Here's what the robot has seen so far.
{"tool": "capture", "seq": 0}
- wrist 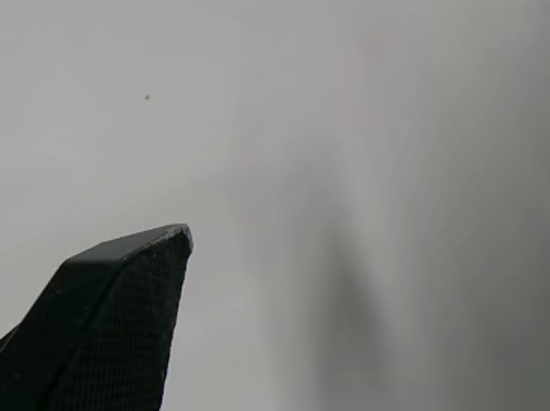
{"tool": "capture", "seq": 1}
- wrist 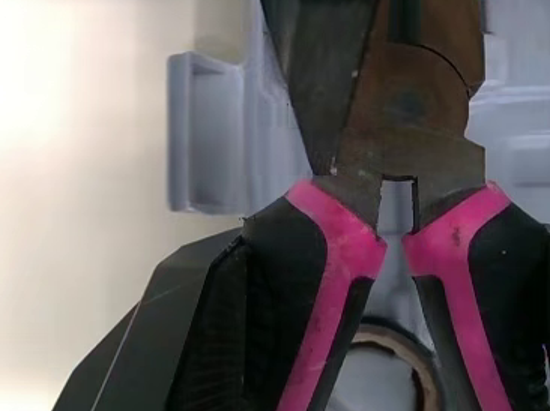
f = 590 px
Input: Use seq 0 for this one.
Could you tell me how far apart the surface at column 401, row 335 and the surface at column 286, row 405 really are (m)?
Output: 0.04
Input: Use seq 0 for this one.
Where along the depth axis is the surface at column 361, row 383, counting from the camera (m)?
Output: 0.17
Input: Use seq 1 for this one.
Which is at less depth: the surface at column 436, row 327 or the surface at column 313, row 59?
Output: surface at column 313, row 59
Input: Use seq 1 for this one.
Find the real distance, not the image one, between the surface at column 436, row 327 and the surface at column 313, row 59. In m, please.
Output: 0.05
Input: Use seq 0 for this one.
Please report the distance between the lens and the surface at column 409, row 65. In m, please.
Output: 0.20
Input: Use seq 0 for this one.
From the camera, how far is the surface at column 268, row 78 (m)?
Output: 0.20
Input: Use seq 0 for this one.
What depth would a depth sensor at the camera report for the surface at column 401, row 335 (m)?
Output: 0.17
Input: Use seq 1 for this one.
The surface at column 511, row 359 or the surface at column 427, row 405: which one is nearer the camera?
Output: surface at column 511, row 359
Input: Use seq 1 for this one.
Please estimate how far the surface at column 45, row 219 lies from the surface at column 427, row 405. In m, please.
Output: 0.12
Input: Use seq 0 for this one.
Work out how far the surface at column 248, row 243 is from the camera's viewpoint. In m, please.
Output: 0.18
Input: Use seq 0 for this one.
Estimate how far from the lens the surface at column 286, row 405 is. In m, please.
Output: 0.17
